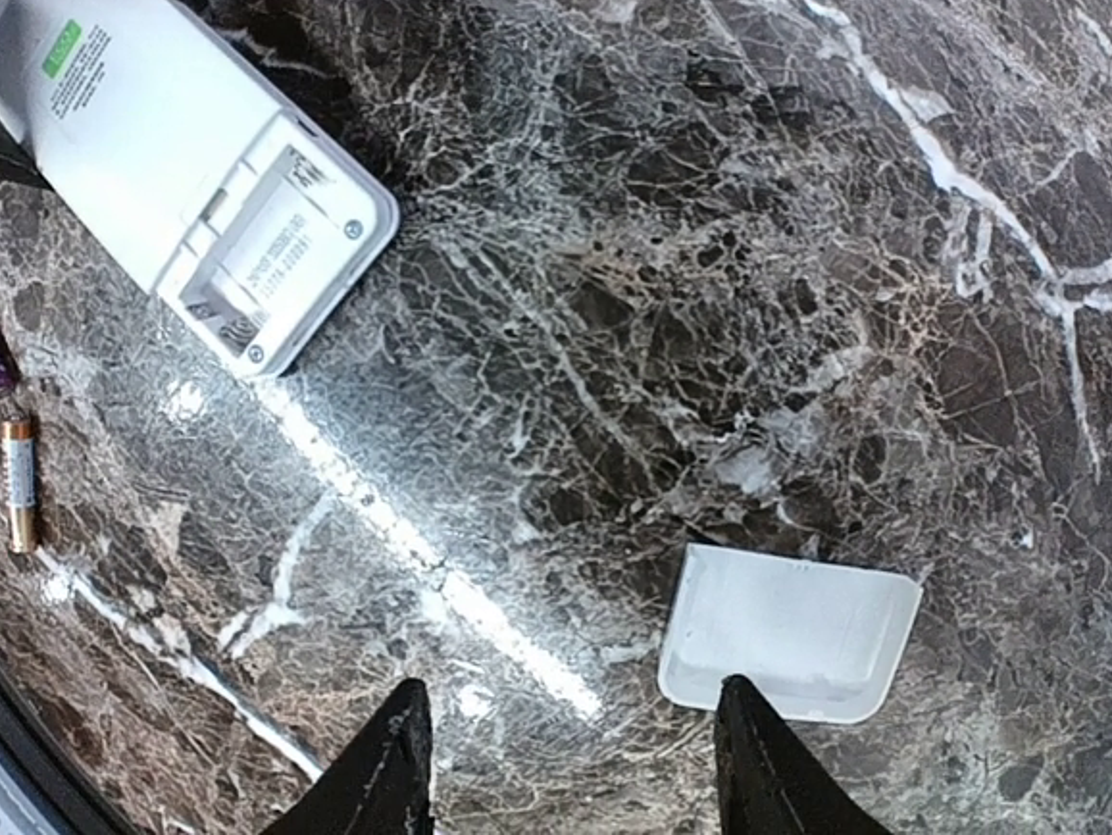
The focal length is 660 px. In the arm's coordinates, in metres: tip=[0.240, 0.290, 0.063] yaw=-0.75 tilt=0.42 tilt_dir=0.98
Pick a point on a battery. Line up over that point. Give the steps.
Battery: at (18, 431)
Spot straight below the gripper: (590, 594)
Error right in the picture ≈ -0.172 m
Error up in the picture ≈ 0.035 m
Picture right, in the arm's axes = (cos(yaw), sin(yaw)) = (cos(-0.75), sin(-0.75)) = (0.732, -0.682)
Picture up, in the arm's axes = (-sin(yaw), cos(yaw)) = (0.682, 0.732)
Move = error right · picture right + error up · picture up = -0.172 · (0.732, -0.682) + 0.035 · (0.682, 0.732) = (-0.102, 0.143) m
New position = tip + move = (0.240, 0.290) + (-0.102, 0.143) = (0.138, 0.433) m
Length of the move = √((-0.102)² + 0.143²) = 0.176 m
Already lined up (within 0.02 m)? 0.176 ≥ 0.02, so no
